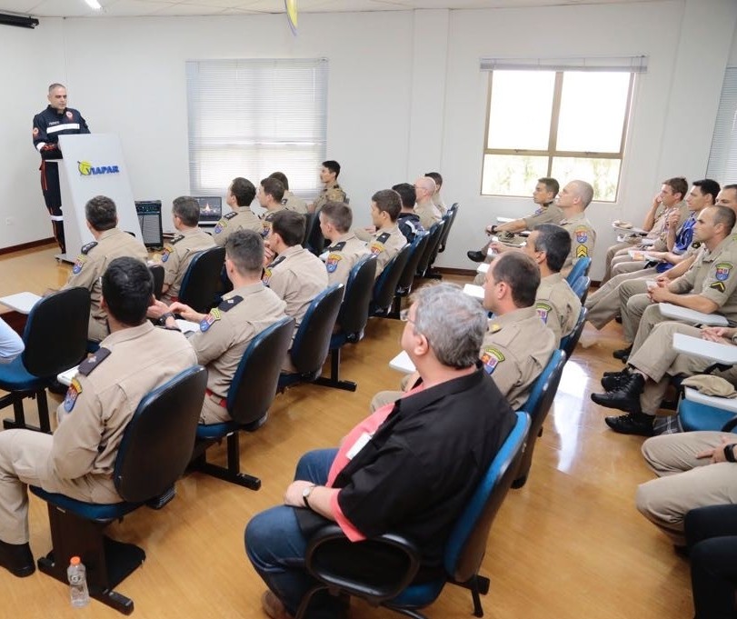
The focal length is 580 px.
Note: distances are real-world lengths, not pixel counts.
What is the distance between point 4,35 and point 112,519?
22.6 ft

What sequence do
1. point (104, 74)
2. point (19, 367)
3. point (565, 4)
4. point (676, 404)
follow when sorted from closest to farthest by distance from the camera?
point (19, 367), point (676, 404), point (565, 4), point (104, 74)

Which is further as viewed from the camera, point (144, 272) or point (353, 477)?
point (144, 272)

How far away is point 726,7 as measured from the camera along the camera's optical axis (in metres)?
5.56

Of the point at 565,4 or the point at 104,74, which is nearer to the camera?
the point at 565,4

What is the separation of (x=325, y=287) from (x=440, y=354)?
185 centimetres

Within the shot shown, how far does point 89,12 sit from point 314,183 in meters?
3.30

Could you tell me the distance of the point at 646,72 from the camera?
234 inches

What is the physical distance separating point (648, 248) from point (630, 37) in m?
2.25

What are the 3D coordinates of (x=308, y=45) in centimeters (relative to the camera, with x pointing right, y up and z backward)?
(-71, 313, -688)

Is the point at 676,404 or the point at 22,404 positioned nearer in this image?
the point at 22,404

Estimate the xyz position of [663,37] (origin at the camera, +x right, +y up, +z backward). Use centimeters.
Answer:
(298, 274, -583)

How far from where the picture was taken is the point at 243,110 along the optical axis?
23.9 ft

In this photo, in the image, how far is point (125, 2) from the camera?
6312 mm

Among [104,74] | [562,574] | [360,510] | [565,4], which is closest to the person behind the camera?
[360,510]

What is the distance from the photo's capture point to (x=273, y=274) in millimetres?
3225

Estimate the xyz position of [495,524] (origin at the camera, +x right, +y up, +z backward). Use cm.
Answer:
(54, -92, -248)

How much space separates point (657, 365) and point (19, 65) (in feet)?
24.5

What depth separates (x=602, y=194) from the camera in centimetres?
652

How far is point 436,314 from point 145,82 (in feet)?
23.6

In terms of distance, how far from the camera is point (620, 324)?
17.5 ft

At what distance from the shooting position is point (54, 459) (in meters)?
1.77

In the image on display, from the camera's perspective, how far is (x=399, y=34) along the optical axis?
6578 millimetres
